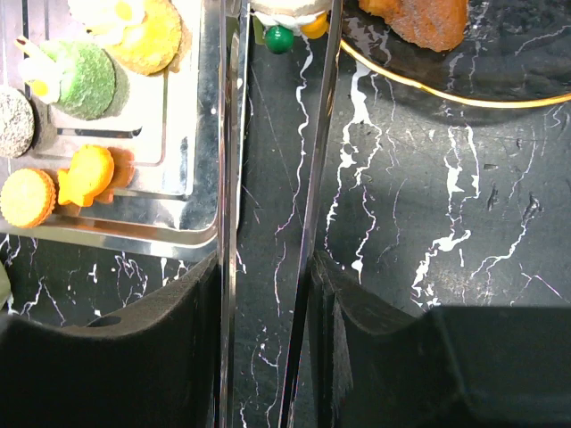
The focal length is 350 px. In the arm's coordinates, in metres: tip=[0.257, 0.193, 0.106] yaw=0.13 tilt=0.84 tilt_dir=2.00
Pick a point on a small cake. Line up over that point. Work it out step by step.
Small cake: pixel (16, 115)
Spot straight below the gripper: (312, 230)
Error right in the image ~ -0.231 m
Error up in the image ~ 0.083 m
Image right, in the arm's axes = (cos(yaw), sin(yaw)) = (cos(0.13), sin(0.13)) = (0.992, 0.130)
Image up, in the arm's axes = (-sin(yaw), cos(yaw)) = (-0.130, 0.992)
Move = error right * image right + error up * image up = -0.231 * (0.992, 0.130) + 0.083 * (-0.130, 0.992) = (-0.240, 0.052) m
Goal = tip + move = (0.257, 0.193) + (-0.240, 0.052) = (0.017, 0.245) m
Length of the move = sqrt((-0.240)**2 + 0.052**2) = 0.246 m
Lined up to begin with (within 0.02 m)? 0.246 >= 0.02, so no
